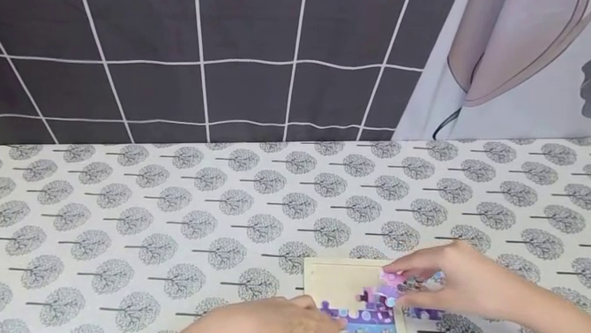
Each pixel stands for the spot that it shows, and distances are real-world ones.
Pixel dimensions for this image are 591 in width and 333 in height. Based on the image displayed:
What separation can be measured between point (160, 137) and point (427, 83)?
0.415 m

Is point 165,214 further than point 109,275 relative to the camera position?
Yes

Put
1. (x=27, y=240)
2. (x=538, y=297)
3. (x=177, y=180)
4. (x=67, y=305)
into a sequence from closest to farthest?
(x=538, y=297) → (x=67, y=305) → (x=27, y=240) → (x=177, y=180)

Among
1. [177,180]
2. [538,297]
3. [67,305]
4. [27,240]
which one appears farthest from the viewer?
[177,180]

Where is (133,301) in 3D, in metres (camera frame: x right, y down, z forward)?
(-0.189, 0.174, 0.474)

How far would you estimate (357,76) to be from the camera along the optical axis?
587mm

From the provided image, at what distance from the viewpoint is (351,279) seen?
51.5cm

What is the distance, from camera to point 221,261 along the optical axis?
0.521 metres

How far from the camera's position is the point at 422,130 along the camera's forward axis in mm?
673

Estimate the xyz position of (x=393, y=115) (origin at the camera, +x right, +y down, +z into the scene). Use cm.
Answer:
(15.0, -8.8, 65.0)

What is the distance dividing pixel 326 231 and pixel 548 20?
39.6 centimetres

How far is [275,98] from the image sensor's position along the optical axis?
60.5cm

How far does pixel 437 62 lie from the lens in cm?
57.4

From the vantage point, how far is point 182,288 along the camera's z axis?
49.1 centimetres

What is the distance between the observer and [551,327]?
0.368m

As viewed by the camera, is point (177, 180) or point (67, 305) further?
point (177, 180)

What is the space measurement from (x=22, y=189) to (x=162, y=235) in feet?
0.754

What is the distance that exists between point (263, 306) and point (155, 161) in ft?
1.155

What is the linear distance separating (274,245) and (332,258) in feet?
0.245

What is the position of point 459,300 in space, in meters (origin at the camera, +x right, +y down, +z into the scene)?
(0.150, 0.137, 0.402)

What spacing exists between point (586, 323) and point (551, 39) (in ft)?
1.227

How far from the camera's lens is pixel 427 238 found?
56.6cm
